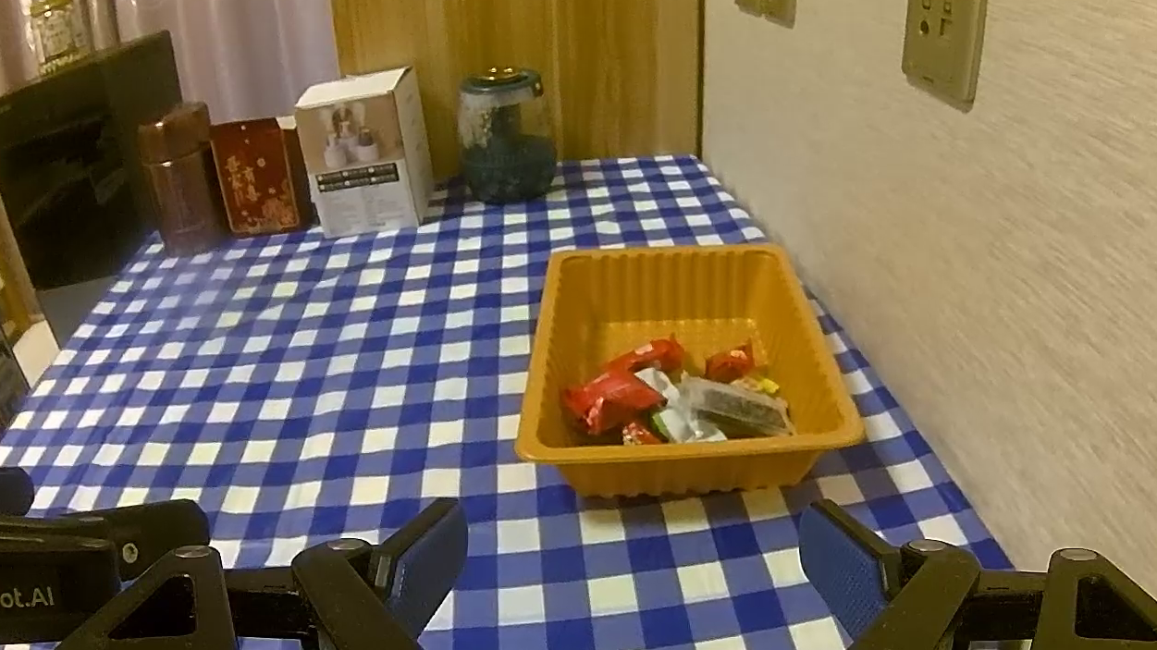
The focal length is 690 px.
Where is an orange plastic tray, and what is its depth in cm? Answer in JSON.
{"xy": [612, 300], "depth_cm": 63.9}
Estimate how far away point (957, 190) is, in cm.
42.7
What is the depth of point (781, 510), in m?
0.449
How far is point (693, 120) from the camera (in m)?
0.996
